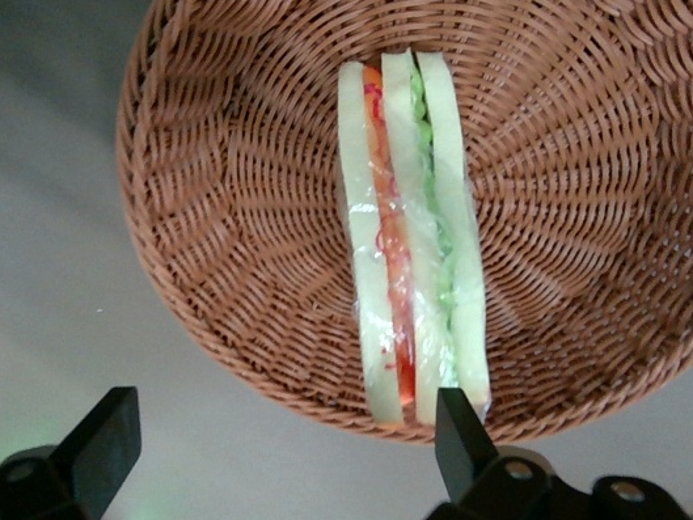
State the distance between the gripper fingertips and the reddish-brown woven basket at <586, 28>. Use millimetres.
193 mm.
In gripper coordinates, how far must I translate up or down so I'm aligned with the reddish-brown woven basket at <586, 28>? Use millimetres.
129 mm up.
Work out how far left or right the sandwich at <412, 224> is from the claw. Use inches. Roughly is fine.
2 in to the right.
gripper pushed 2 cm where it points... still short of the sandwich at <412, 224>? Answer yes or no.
Yes.
